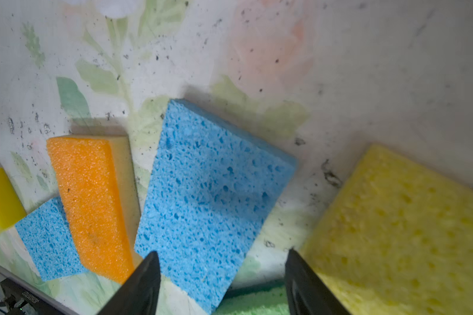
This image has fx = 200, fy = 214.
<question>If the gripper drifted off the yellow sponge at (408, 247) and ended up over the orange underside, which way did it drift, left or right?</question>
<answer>Left</answer>
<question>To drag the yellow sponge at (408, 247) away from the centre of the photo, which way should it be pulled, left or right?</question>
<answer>Right</answer>
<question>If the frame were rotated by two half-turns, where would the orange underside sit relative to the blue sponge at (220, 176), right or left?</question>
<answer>Left</answer>
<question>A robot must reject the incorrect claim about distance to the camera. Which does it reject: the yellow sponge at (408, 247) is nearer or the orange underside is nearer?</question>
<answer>The orange underside is nearer</answer>
